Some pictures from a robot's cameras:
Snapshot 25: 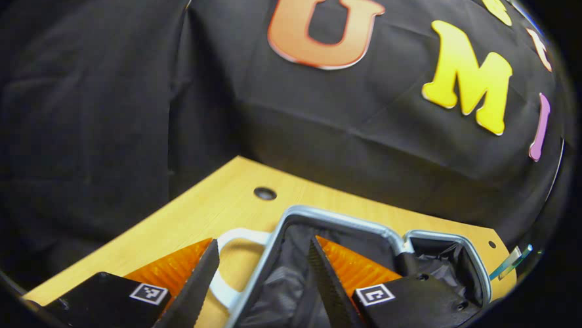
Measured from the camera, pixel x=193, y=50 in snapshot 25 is 43.1cm away.
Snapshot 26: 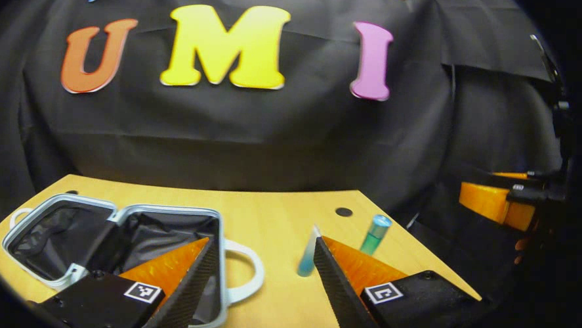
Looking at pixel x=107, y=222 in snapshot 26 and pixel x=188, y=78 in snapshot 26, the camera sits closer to pixel x=107, y=222 in snapshot 26.
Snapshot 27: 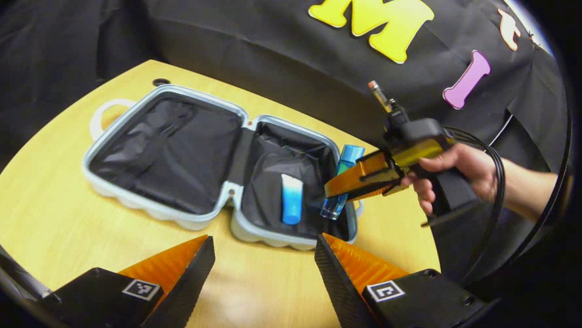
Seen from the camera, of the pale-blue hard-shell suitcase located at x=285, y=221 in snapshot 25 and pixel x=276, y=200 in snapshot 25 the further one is pixel x=276, y=200 in snapshot 25.
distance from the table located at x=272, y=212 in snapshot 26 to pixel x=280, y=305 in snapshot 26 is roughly 30.5cm
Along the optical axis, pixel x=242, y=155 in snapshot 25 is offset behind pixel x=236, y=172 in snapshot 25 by 9.0cm.
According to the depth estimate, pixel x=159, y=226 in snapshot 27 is 24.1cm from the camera.
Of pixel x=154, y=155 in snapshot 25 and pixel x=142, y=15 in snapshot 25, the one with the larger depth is pixel x=154, y=155 in snapshot 25.
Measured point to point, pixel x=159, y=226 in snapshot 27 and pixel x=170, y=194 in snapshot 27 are 6.2cm apart.
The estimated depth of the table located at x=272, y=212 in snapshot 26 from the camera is 54.7cm.
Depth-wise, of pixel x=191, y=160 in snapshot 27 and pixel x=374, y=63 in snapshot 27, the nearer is pixel x=191, y=160 in snapshot 27.
